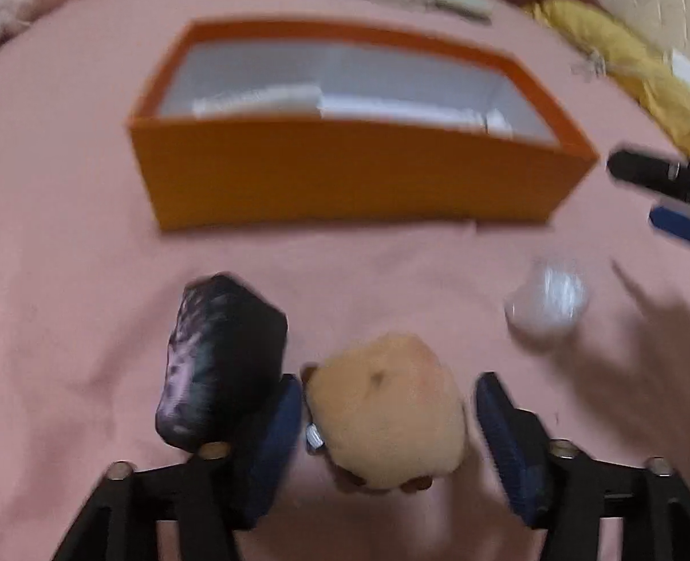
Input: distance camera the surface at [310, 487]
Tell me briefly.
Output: Roughly 4.3 inches from the viewpoint.
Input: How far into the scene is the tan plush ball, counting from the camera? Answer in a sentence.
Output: Its depth is about 4.0 inches.
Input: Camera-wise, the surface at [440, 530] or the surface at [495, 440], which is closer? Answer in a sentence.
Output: I'd say the surface at [495, 440].
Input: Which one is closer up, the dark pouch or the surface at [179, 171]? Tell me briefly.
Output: Going with the dark pouch.
